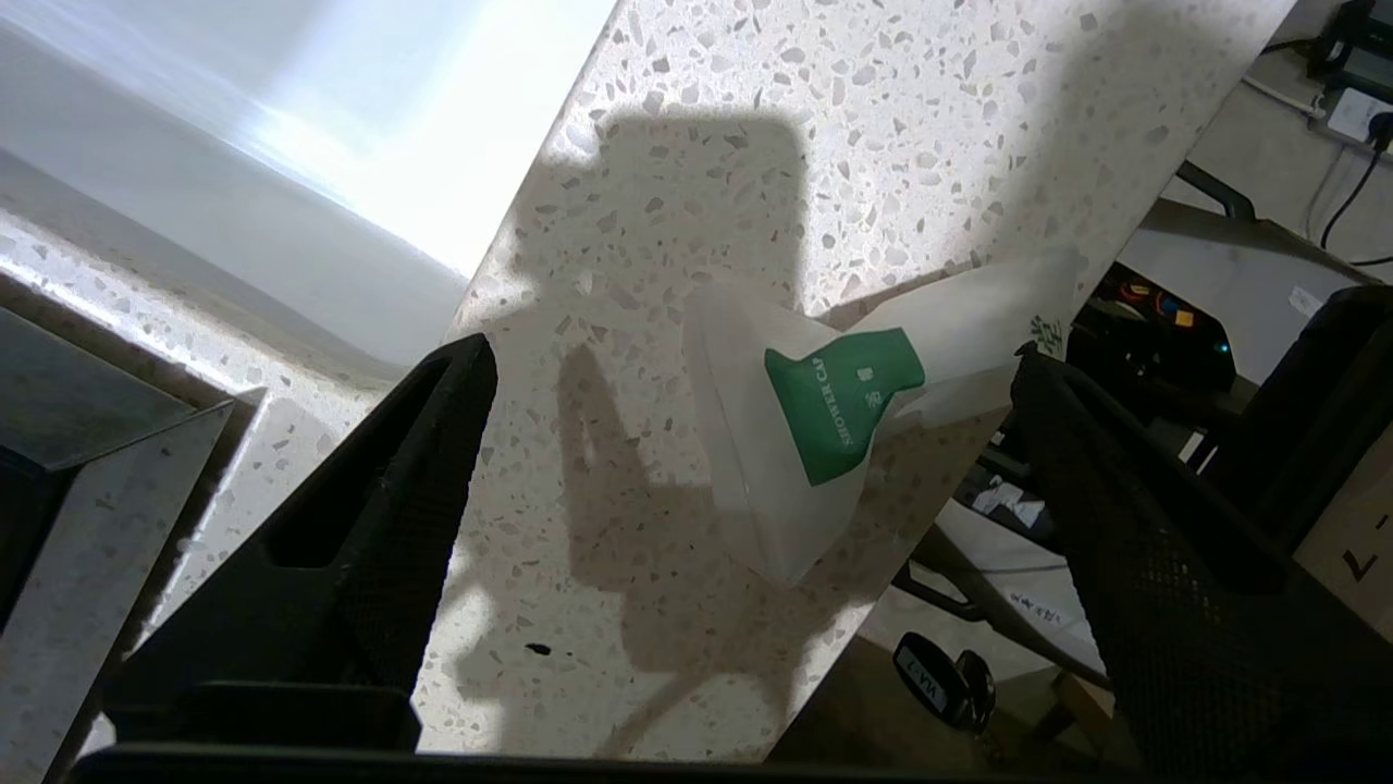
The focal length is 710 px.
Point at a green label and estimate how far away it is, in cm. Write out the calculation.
Pixel: (834, 384)
Opposite edges: (786, 419), (922, 367)
Apparent size = sqrt((922 - 786)^2 + (419 - 367)^2) = 146 px
Actual size ≈ 2.6 cm
Depth = focal length * actual size / apparent size = 710 * 2.6 / 146 = 12.6 cm
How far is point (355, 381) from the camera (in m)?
0.173
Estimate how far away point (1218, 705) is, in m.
0.079
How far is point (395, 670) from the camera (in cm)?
9.1
